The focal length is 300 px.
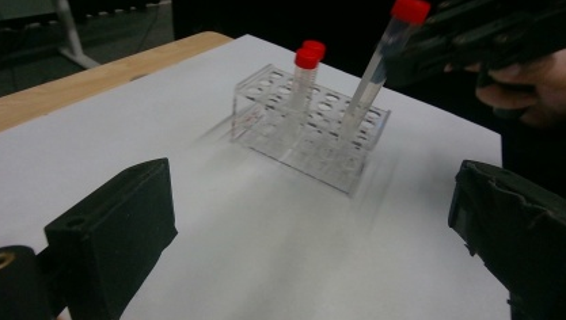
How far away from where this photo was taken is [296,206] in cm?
29.6

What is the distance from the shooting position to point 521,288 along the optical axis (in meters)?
0.067

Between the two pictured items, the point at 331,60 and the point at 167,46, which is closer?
the point at 167,46

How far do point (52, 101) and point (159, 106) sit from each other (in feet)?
0.470

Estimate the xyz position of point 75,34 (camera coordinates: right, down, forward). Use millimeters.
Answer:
(-1039, -628, 1466)

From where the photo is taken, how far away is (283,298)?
0.741ft

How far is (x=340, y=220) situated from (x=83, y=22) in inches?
92.24

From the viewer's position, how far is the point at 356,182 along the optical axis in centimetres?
30.7

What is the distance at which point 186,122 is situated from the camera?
0.365 meters

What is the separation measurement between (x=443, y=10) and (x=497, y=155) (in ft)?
0.953

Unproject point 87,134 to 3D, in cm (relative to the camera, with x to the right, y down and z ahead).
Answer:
(-21.3, -2.7, 32.0)

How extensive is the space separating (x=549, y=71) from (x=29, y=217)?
0.407 m

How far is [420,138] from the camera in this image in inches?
16.65

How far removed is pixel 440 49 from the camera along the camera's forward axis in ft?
0.635

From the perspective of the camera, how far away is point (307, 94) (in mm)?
287

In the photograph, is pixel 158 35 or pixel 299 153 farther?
pixel 158 35

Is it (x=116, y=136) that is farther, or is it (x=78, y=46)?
(x=78, y=46)

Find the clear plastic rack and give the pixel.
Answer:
[315, 136]
